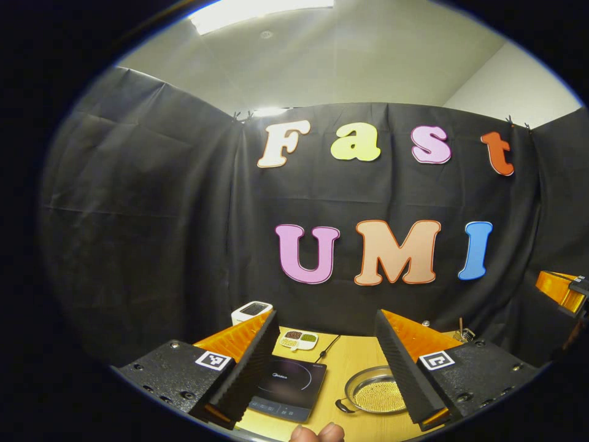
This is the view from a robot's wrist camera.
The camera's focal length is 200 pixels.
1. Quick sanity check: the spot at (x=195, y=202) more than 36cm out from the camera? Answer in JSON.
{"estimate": true}
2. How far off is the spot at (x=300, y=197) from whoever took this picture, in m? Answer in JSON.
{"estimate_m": 0.842}
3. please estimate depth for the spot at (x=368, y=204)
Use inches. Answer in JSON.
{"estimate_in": 28.3}
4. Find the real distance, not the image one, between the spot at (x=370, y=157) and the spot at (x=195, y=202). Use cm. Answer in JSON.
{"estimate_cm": 82.2}
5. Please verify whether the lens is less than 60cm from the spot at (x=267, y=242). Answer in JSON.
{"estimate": false}
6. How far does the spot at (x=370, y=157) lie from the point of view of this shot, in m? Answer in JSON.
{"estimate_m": 0.729}
